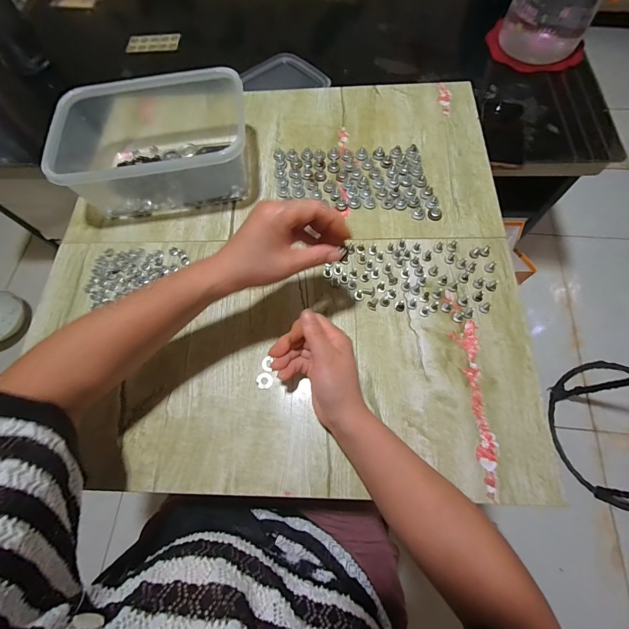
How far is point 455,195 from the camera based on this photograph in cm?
43.5

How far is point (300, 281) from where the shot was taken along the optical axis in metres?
0.403

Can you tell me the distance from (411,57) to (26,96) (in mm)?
2217

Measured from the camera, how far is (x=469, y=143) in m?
0.464

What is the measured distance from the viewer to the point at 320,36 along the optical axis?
6.558ft

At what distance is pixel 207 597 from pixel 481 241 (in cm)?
44.7

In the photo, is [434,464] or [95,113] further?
[95,113]

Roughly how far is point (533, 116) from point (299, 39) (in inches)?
78.03

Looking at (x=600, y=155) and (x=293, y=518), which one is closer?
(x=293, y=518)

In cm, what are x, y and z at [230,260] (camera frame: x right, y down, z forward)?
(-7.1, -4.6, 27.2)

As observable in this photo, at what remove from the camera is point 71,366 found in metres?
0.251

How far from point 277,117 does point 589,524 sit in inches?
43.03

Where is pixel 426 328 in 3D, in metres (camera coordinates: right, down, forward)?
(0.132, 0.016, 0.373)

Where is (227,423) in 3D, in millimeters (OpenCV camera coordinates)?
(-95, 119, 346)

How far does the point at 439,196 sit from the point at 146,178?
0.416 meters

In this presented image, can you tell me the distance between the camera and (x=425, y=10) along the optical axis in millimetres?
1900

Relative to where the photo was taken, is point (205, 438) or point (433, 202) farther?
point (433, 202)

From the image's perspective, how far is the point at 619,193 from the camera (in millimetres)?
1102

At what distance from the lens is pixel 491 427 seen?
1.087 feet

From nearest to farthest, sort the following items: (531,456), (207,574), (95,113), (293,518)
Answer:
(207,574), (531,456), (293,518), (95,113)

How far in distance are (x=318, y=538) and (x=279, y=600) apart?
0.170m

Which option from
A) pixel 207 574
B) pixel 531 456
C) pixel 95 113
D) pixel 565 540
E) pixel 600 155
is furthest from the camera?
pixel 565 540

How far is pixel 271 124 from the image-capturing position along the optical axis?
1.659 feet
